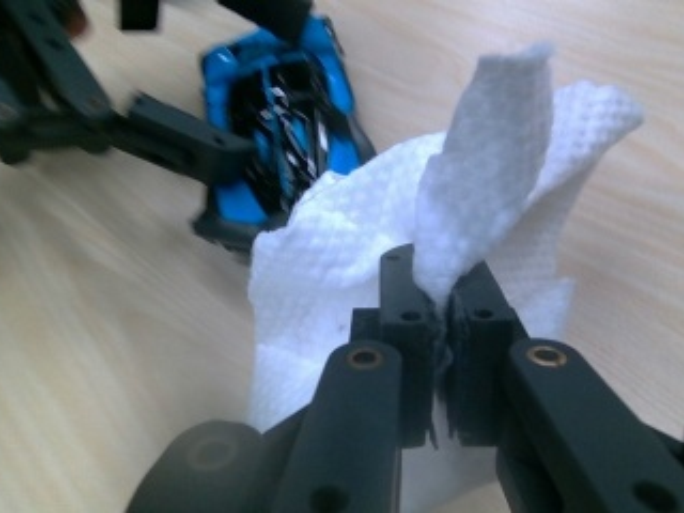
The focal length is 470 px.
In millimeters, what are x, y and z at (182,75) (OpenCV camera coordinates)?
(-87, -100, 264)

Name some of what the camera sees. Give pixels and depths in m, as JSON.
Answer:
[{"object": "white wipe", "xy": [488, 204], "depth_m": 0.081}]

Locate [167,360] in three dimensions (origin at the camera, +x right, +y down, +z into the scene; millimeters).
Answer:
(-62, 37, 174)

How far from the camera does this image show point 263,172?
0.561 ft

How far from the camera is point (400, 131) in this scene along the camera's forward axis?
0.21 metres

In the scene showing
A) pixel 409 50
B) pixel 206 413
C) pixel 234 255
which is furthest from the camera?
pixel 409 50

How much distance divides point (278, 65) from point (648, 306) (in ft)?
0.54

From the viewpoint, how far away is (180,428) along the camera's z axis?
16.0 centimetres

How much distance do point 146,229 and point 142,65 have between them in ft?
0.41

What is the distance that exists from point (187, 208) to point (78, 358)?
2.85 inches

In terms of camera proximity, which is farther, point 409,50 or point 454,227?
point 409,50

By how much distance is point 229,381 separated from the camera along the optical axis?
0.539ft

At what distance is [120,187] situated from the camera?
0.23 metres

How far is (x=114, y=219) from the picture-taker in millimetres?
217

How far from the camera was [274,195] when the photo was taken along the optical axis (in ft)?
0.54

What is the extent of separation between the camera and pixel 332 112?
0.18 meters

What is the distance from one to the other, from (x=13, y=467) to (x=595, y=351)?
0.20 meters

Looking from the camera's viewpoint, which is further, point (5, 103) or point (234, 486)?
point (5, 103)
